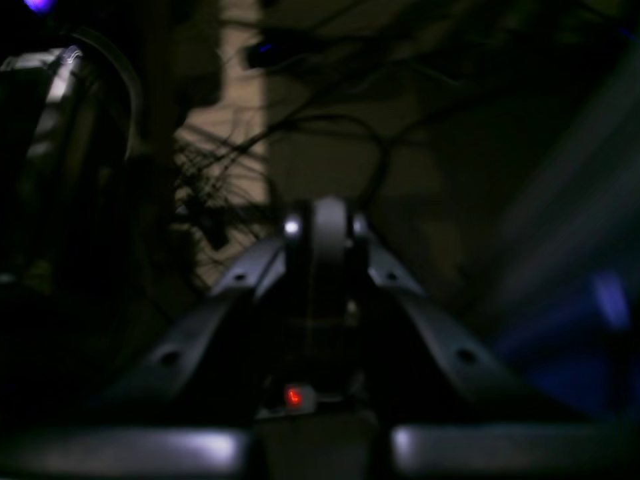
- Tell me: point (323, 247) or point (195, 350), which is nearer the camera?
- Point (195, 350)
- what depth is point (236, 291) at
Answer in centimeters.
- Approx. 8.2 cm
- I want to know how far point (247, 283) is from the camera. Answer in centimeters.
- Approx. 8.6 cm
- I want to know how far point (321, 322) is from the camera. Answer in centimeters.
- Approx. 10.1 cm
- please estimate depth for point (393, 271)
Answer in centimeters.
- Approx. 9.2 cm
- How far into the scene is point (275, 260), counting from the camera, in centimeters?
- Approx. 9.7 cm
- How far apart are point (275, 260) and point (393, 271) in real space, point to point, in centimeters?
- Approx. 3.1 cm
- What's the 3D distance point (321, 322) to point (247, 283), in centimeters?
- Approx. 2.7 cm
